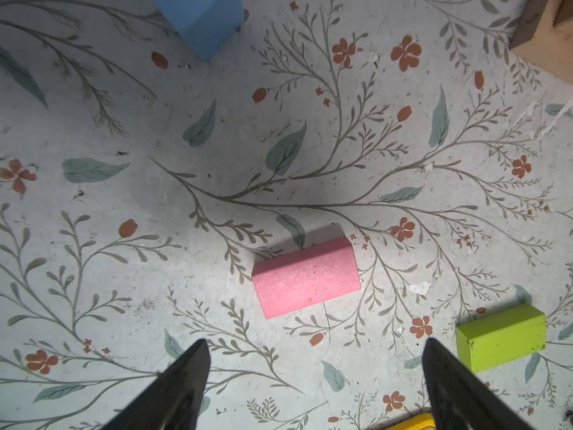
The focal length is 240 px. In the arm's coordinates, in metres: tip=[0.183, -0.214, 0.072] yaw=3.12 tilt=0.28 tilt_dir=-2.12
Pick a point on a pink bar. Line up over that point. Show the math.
Pink bar: pixel (311, 275)
Where the gripper would land: (301, 288)
Gap right in the picture ≈ 0.007 m
Gap up in the picture ≈ 0.007 m
Picture right, in the arm's axes = (cos(yaw), sin(yaw)) = (cos(3.12), sin(3.12)) = (-1.000, 0.022)
Picture up, in the arm's axes = (-sin(yaw), cos(yaw)) = (-0.022, -1.000)
Move = gap right × picture right + gap up × picture up = 0.007 × (-1.000, 0.022) + 0.007 × (-0.022, -1.000) = (-0.007, -0.007) m
Target = tip + move = (0.183, -0.214) + (-0.007, -0.007) = (0.176, -0.221) m
Distance to move = √((-0.007)² + (-0.007)²) = 0.010 m
Lined up before moving (within 0.02 m)? 0.010 < 0.02, so yes
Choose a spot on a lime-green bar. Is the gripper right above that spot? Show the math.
Lime-green bar: pixel (505, 336)
Where the gripper would land: (301, 288)
Gap right in the picture ≈ 0.146 m
Gap up in the picture ≈ -0.046 m
Picture right, in the arm's axes = (cos(yaw), sin(yaw)) = (cos(3.12), sin(3.12)) = (-1.000, 0.022)
Picture up, in the arm's axes = (-sin(yaw), cos(yaw)) = (-0.022, -1.000)
Move = gap right × picture right + gap up × picture up = 0.146 × (-1.000, 0.022) + (-0.046) × (-0.022, -1.000) = (-0.145, 0.049) m
Target = tip + move = (0.183, -0.214) + (-0.145, 0.049) = (0.038, -0.165) m
Distance to move = √((-0.145)² + 0.049²) = 0.153 m
Lined up (within 0.02 m)? 0.153 ≥ 0.02, so no
